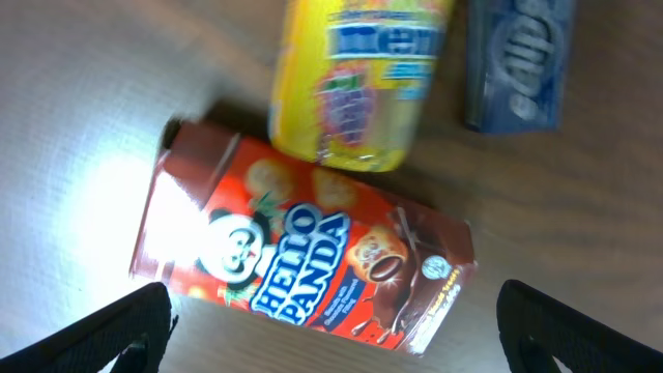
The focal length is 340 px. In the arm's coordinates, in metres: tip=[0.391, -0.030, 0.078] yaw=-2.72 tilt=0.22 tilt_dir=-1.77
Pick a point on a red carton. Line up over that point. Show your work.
Red carton: pixel (272, 238)
Going straight down, the gripper lands at: (314, 243)
Offset right in the picture ≈ -0.018 m
Offset up in the picture ≈ 0.002 m
Picture right, in the arm's axes = (cos(yaw), sin(yaw)) = (cos(-2.72), sin(-2.72)) = (-0.912, -0.409)
Picture up, in the arm's axes = (-sin(yaw), cos(yaw)) = (0.409, -0.912)
Move = offset right · picture right + offset up · picture up = -0.018 · (-0.912, -0.409) + 0.002 · (0.409, -0.912) = (0.017, 0.006) m
Goal = tip + move = (0.391, -0.030) + (0.017, 0.006) = (0.408, -0.024) m
Length of the move = √(0.017² + 0.006²) = 0.018 m
Lined up before moving (within 0.02 m)? 0.018 < 0.02, so yes
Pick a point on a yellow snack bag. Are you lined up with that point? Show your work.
Yellow snack bag: pixel (363, 45)
Going straight down, the gripper lands at: (314, 243)
Offset right in the picture ≈ 0.015 m
Offset up in the picture ≈ 0.074 m
Picture right, in the arm's axes = (cos(yaw), sin(yaw)) = (cos(-2.72), sin(-2.72)) = (-0.912, -0.409)
Picture up, in the arm's axes = (-sin(yaw), cos(yaw)) = (0.409, -0.912)
Move = offset right · picture right + offset up · picture up = 0.015 · (-0.912, -0.409) + 0.074 · (0.409, -0.912) = (0.017, -0.074) m
Goal = tip + move = (0.391, -0.030) + (0.017, -0.074) = (0.408, -0.104) m
Length of the move = √(0.017² + (-0.074)²) = 0.076 m
Lined up (within 0.02 m)? 0.076 ≥ 0.02, so no
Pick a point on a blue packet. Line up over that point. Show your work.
Blue packet: pixel (519, 32)
Going straight down, the gripper lands at: (314, 243)
Offset right in the picture ≈ 0.089 m
Offset up in the picture ≈ 0.086 m
Picture right, in the arm's axes = (cos(yaw), sin(yaw)) = (cos(-2.72), sin(-2.72)) = (-0.912, -0.409)
Picture up, in the arm's axes = (-sin(yaw), cos(yaw)) = (0.409, -0.912)
Move = offset right · picture right + offset up · picture up = 0.089 · (-0.912, -0.409) + 0.086 · (0.409, -0.912) = (-0.046, -0.115) m
Goal = tip + move = (0.391, -0.030) + (-0.046, -0.115) = (0.345, -0.145) m
Length of the move = √((-0.046)² + (-0.115)²) = 0.124 m
Lined up before moving (within 0.02 m)? 0.124 ≥ 0.02, so no
